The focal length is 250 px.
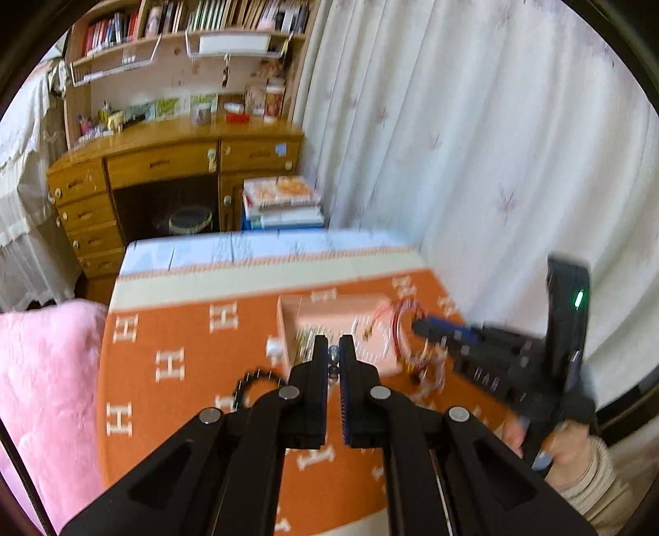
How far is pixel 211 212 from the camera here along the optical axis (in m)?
1.215

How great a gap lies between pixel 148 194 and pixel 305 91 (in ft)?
3.034

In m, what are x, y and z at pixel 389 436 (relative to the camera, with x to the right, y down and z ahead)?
(0.017, 0.045, 0.061)

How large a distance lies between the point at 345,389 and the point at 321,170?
96.1 cm

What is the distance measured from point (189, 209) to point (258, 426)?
1431 mm

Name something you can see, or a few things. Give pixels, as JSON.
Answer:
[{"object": "pearl strand", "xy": [333, 363]}]

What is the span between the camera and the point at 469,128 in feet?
1.250

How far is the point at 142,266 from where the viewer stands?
0.395 metres

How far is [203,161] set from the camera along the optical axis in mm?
839

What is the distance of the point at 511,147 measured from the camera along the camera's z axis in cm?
31.1

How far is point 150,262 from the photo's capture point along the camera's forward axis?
1.332 ft

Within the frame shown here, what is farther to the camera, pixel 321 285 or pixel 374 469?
pixel 321 285

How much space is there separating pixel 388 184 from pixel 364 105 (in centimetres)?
26.2

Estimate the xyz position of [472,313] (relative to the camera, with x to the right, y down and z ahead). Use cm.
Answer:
(31.2, 7.4, 48.4)

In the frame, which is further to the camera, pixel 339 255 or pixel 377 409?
pixel 339 255

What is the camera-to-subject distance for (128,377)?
0.848ft

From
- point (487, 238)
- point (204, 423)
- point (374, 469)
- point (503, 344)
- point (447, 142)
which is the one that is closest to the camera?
point (204, 423)

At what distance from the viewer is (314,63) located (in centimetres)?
78.9
